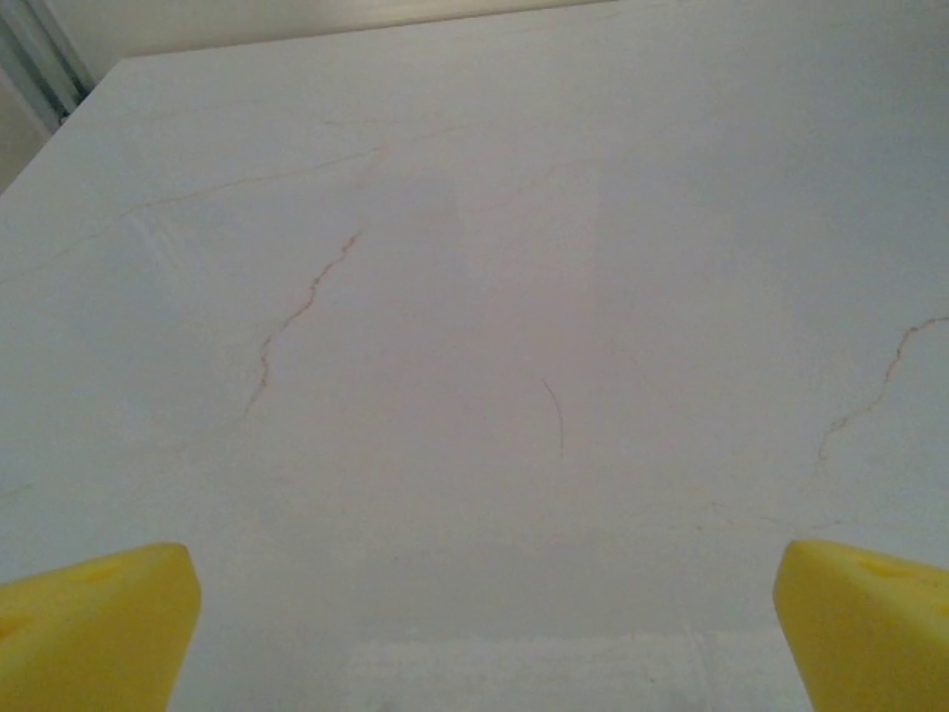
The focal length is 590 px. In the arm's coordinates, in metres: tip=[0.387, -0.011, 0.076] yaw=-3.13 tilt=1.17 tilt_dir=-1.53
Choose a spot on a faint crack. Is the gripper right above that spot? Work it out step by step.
Faint crack: at (911, 333)
Going straight down, the gripper lands at: (508, 669)
Error right in the picture ≈ 0.135 m
Error up in the picture ≈ 0.093 m
Picture right, in the arm's axes = (cos(yaw), sin(yaw)) = (cos(-3.13), sin(-3.13)) = (-1.000, -0.012)
Picture up, in the arm's axes = (-sin(yaw), cos(yaw)) = (0.012, -1.000)
Move = error right × picture right + error up × picture up = 0.135 × (-1.000, -0.012) + 0.093 × (0.012, -1.000) = (-0.134, -0.095) m
Target = tip + move = (0.387, -0.011) + (-0.134, -0.095) = (0.253, -0.106) m
Length of the move = √((-0.134)² + (-0.095)²) = 0.164 m
Lined up (within 0.02 m)? 0.164 ≥ 0.02, so no
